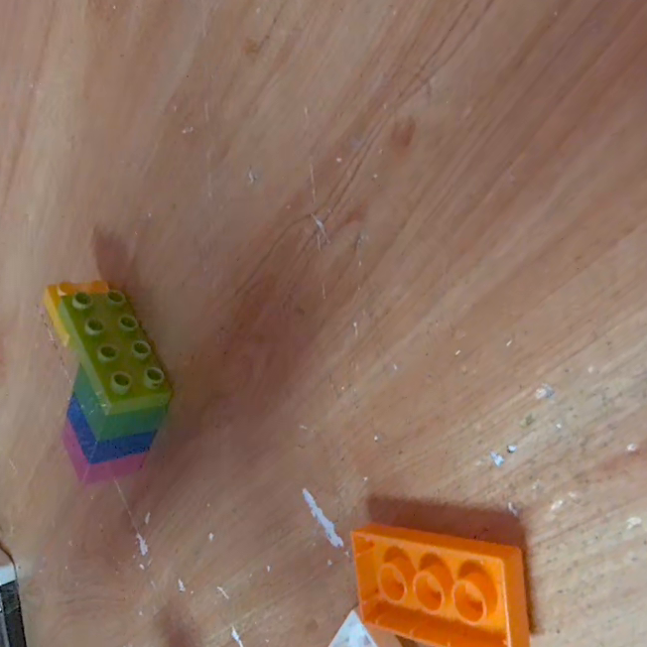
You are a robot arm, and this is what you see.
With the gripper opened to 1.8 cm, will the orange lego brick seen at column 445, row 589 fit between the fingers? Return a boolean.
False
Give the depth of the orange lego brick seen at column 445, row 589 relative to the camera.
20.6 cm
